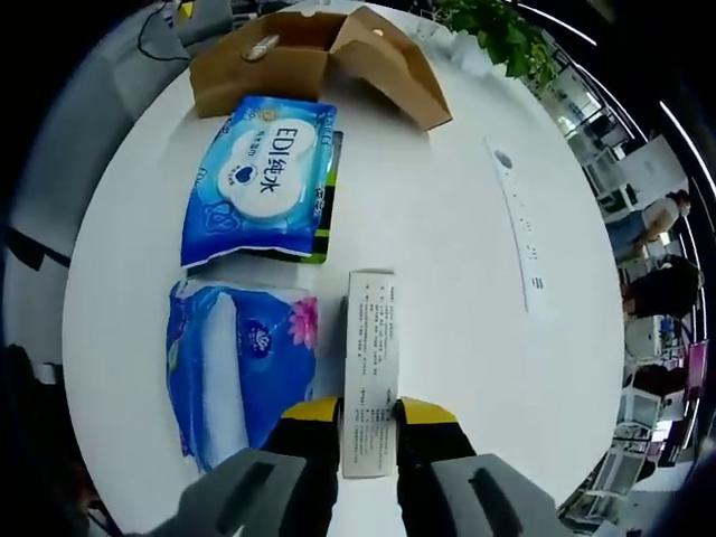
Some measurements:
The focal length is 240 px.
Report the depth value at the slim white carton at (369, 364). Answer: 12.2 cm
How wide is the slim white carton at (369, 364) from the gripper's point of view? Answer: 2.8 cm
